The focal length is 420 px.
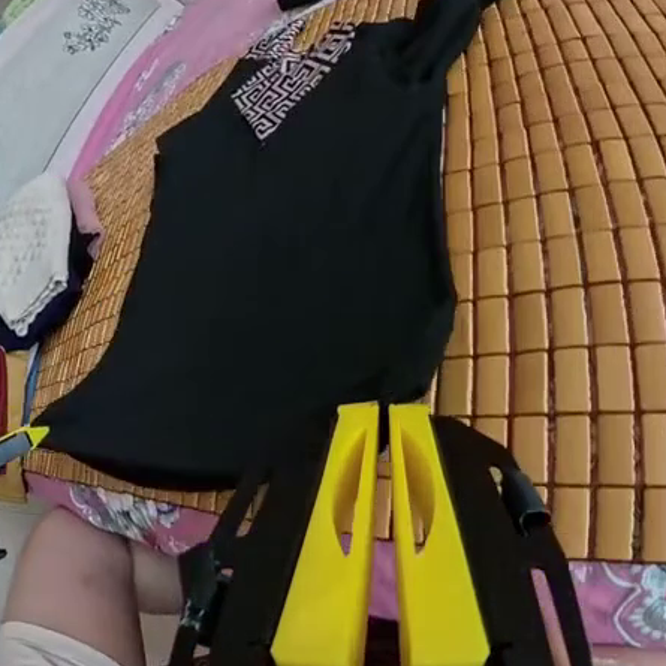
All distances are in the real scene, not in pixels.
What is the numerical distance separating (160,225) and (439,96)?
0.39 metres

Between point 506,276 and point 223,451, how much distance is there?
26.0 centimetres

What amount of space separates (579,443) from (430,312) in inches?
5.11

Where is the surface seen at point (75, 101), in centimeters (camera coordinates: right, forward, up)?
(-92.5, 126.8, 86.1)

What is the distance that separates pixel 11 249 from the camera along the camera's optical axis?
719 millimetres

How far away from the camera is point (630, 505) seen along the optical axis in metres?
0.17

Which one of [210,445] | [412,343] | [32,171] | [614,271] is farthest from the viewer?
[32,171]

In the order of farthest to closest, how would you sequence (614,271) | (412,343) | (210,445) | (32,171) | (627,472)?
(32,171), (210,445), (412,343), (614,271), (627,472)

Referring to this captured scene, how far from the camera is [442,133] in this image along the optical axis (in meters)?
0.35

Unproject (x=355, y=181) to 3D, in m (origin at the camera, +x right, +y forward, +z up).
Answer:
(0.019, 0.376, 0.138)

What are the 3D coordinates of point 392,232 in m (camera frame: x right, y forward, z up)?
(0.046, 0.328, 0.080)

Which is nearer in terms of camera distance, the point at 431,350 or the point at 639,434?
the point at 639,434

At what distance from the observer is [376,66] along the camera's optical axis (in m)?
0.43

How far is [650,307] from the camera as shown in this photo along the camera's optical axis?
7.95 inches

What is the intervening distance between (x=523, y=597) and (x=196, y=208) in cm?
54.8

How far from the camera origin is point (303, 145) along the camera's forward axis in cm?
44.8

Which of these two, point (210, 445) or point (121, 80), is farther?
point (121, 80)

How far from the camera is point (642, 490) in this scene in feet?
0.56

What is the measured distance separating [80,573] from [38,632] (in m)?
0.11

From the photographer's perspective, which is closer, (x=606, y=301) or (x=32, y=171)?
(x=606, y=301)

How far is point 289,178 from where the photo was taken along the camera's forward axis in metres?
0.44

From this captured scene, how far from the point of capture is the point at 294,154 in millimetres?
450

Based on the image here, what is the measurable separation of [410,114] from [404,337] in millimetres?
221
